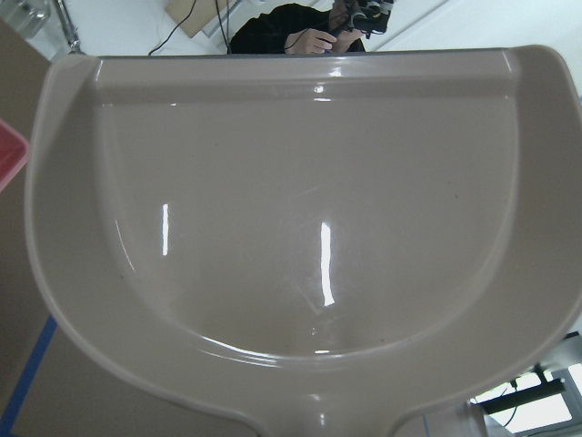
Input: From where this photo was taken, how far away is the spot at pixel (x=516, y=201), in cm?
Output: 20.9 cm
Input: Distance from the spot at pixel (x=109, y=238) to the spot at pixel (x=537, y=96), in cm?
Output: 22.1 cm
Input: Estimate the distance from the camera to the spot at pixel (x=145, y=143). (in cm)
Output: 20.6 cm
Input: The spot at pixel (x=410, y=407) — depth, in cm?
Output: 17.4 cm
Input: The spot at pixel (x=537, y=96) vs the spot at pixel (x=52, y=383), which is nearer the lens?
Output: the spot at pixel (x=537, y=96)
